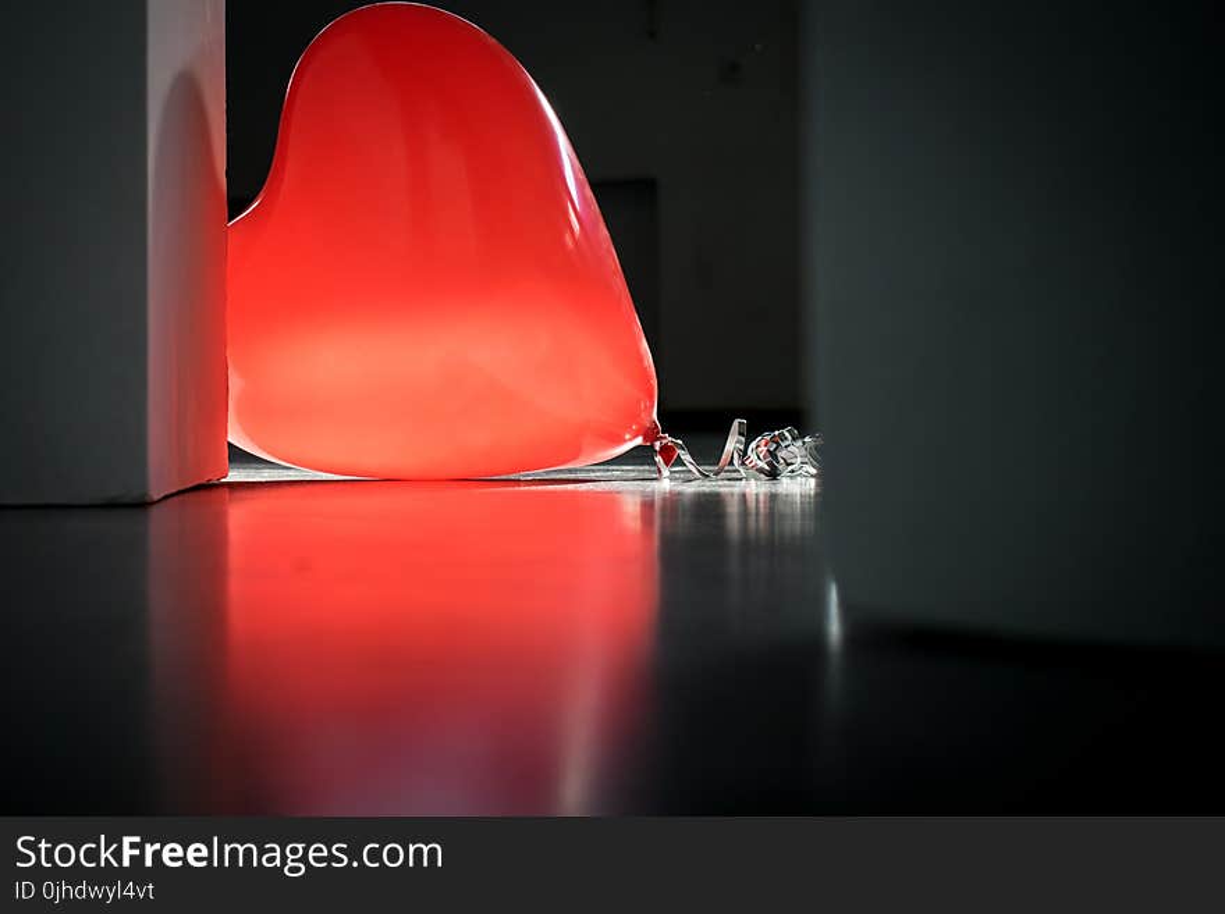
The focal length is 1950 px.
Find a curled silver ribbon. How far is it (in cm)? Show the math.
Pixel: (748, 457)
Opposite edges: (654, 457), (819, 454)
Size in the image = √((819 - 654)² + (457 - 454)²) = 165 px
True size ≈ 9.5 cm
Depth = focal length × true size / size in the image = 1950 × 9.5 / 165 = 112.3 cm
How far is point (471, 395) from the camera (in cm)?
103.6
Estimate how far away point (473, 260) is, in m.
1.03
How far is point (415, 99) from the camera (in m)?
1.04
